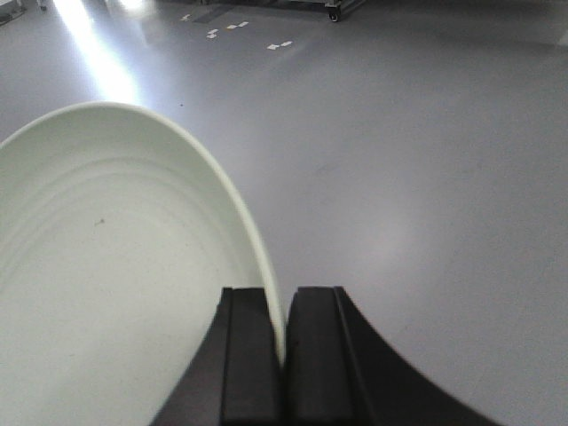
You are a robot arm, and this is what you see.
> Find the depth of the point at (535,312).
3.6 feet
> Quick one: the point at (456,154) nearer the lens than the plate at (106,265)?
No
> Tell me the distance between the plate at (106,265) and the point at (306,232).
4.3 feet
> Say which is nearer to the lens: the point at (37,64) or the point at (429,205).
The point at (429,205)
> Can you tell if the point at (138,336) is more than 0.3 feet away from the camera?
Yes
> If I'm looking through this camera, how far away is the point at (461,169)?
4.9 feet
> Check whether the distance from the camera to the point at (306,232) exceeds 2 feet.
Yes
